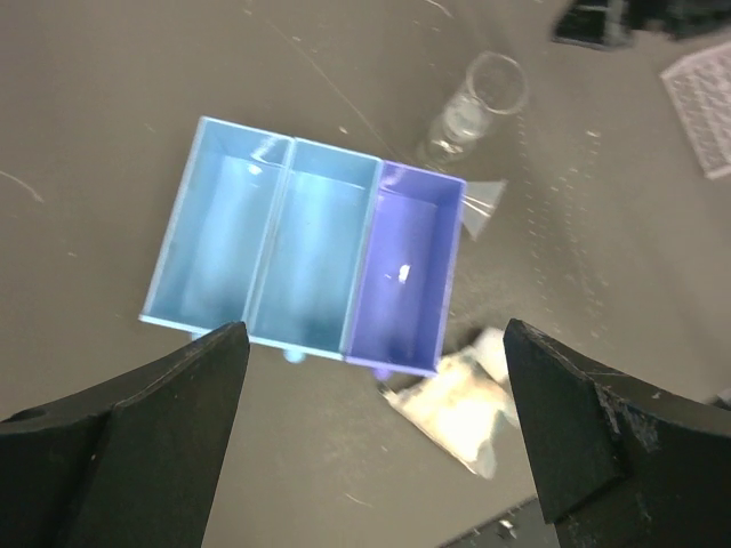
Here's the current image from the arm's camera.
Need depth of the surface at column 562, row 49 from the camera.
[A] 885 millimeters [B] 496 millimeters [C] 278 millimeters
B
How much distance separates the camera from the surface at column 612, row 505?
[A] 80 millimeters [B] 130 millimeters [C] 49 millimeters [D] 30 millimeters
A
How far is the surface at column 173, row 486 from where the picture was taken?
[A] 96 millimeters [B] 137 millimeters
A
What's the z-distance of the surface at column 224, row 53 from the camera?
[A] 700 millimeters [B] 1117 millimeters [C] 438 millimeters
C
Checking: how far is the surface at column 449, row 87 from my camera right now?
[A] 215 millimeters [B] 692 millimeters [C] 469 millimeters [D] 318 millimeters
C
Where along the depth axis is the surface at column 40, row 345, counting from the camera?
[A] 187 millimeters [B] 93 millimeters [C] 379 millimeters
C
